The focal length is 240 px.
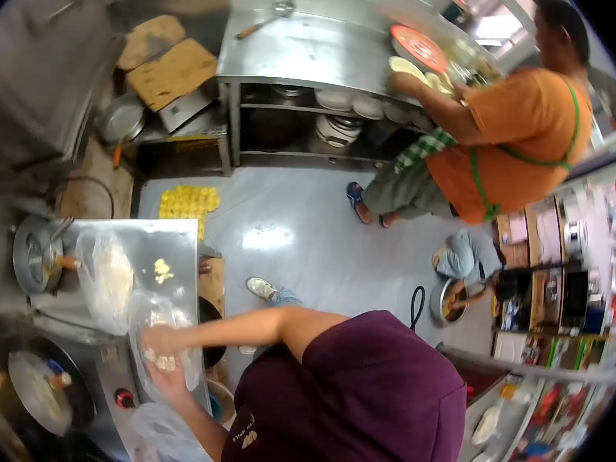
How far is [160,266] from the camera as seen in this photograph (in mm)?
515

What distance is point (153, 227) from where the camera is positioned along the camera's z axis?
532mm

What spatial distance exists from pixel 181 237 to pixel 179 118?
1.927 ft

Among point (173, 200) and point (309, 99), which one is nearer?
point (309, 99)

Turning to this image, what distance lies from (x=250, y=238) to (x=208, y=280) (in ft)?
1.383

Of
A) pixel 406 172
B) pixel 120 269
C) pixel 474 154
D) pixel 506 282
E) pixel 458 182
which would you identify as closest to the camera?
pixel 120 269

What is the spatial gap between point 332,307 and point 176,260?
1103mm

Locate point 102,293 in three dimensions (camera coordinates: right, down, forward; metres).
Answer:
(-0.482, 0.152, 0.387)

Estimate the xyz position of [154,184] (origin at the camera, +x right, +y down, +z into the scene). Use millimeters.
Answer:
(-952, -288, 1228)

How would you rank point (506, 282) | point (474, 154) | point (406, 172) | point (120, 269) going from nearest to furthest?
1. point (120, 269)
2. point (474, 154)
3. point (406, 172)
4. point (506, 282)

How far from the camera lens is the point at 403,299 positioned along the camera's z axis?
1551 millimetres

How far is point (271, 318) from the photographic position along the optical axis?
34.2cm

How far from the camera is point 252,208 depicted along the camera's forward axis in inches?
55.03

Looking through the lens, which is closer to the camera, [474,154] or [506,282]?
[474,154]

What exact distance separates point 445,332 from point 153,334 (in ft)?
6.435

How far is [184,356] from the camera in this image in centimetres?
45.2

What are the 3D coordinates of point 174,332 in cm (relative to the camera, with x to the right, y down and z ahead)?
(-24.2, 18.9, 35.5)

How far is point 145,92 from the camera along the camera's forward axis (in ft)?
2.008

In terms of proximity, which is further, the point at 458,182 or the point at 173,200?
the point at 173,200

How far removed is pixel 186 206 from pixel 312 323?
1.214 m

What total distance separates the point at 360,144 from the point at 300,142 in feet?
1.348

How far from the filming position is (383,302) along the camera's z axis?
150.3cm

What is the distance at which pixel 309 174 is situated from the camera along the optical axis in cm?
150.9
